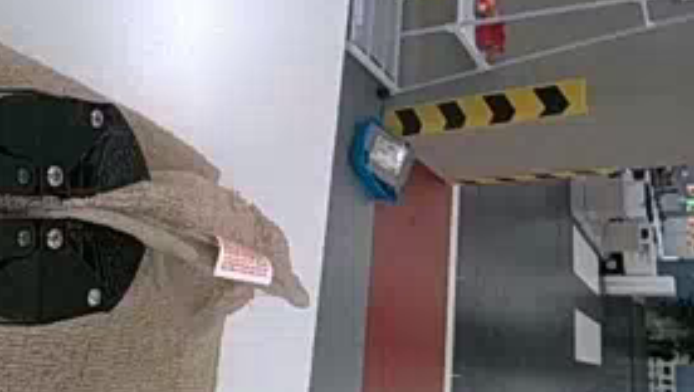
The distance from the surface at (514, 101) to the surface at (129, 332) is 6.5 ft.
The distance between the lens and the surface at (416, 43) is 7.6 ft.
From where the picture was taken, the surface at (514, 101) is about 6.7 ft away.
